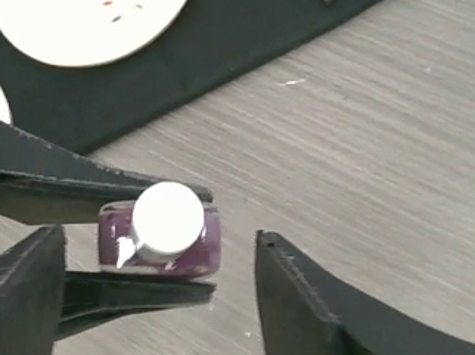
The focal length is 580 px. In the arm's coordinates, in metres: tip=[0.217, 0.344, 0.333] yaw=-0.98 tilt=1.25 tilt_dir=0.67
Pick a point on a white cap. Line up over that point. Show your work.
White cap: pixel (167, 209)
Where the gripper would land: (153, 245)
Gap right in the picture ≈ 0.010 m
Gap up in the picture ≈ 0.001 m
Picture right, in the arm's axes = (cos(yaw), sin(yaw)) = (cos(-0.98), sin(-0.98)) = (0.557, -0.830)
Picture up, in the arm's axes = (-sin(yaw), cos(yaw)) = (0.830, 0.557)
Move = gap right × picture right + gap up × picture up = 0.010 × (0.557, -0.830) + 0.001 × (0.830, 0.557) = (0.006, -0.008) m
Goal = tip + move = (0.217, 0.344) + (0.006, -0.008) = (0.223, 0.336) m
Length of the move = √(0.006² + (-0.008)²) = 0.010 m
Lined up to begin with (within 0.02 m)? 0.010 < 0.02, so yes
